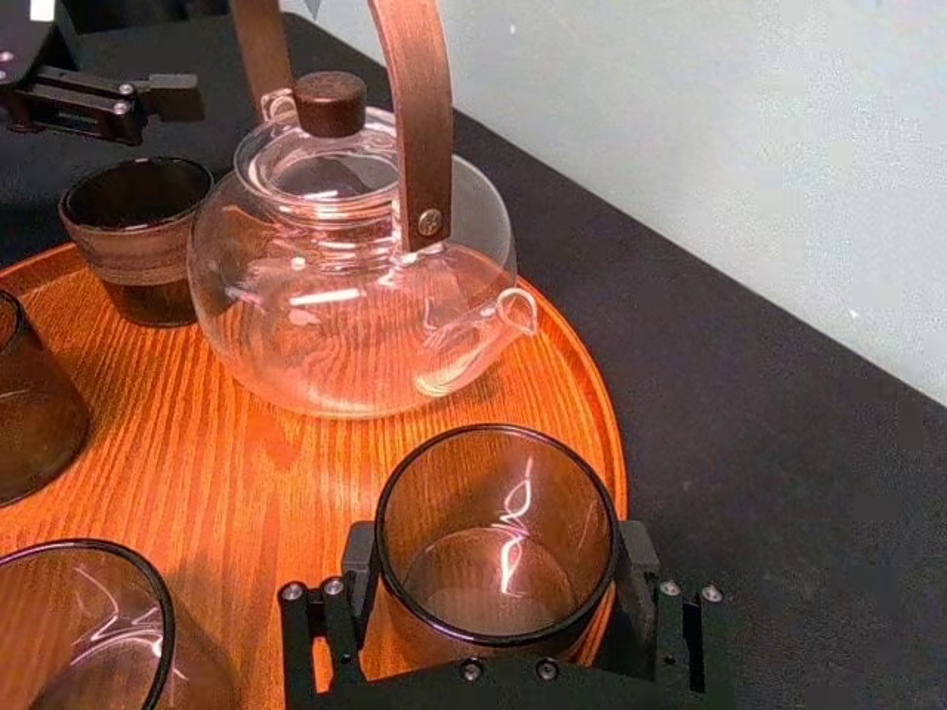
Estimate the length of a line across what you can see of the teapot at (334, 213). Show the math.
Real size ≈ 13.0 cm
Opposite edges: (291, 87), (402, 410)
Size in pixels = √((402 − 291)² + (410 − 87)²) = 342 px
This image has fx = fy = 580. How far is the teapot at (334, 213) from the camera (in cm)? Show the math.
Depth = focal length × real size ÷ size in pixels = 580 × 13.0 ÷ 342 = 22.0 cm
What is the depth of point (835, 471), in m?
0.251
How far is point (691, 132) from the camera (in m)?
0.337
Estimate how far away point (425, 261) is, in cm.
21.4
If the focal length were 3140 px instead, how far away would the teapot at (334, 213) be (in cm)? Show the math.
Depth = focal length × real size ÷ size in pixels = 3140 × 13.0 ÷ 342 = 119.4 cm
